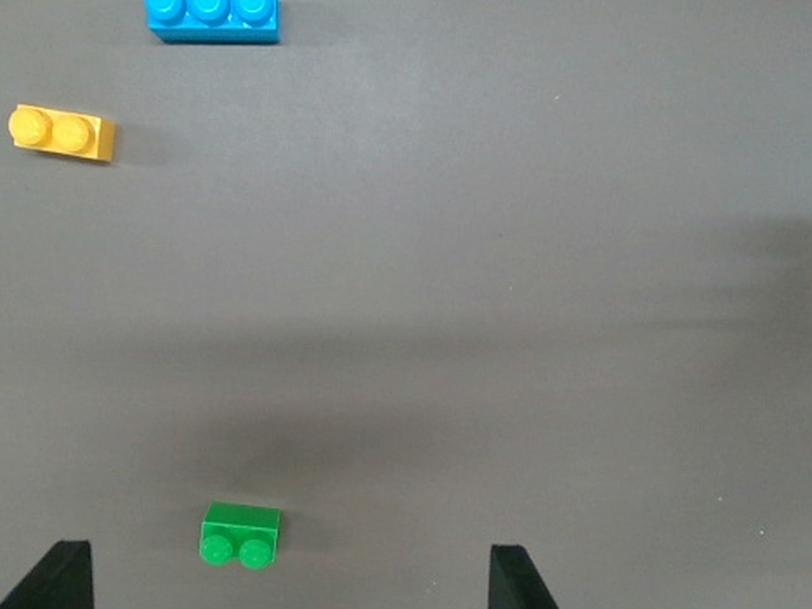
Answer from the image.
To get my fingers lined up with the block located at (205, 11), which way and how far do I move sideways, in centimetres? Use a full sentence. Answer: To line the gripper up with the block located at (205, 11), it needs to move 8 centimetres to the left.
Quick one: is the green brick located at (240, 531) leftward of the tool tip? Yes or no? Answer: Yes.
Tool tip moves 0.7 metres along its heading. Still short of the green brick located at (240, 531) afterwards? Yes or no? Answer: No.
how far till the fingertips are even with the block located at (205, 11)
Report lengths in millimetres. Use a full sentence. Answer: In the gripper's forward direction, the gap from the tips to the block located at (205, 11) measures 328 millimetres.
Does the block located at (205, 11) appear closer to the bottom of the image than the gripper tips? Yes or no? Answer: No.
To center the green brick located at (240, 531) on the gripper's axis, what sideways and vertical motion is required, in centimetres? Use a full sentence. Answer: It's 7 centimetres to the left and 16 centimetres down in the gripper's frame.
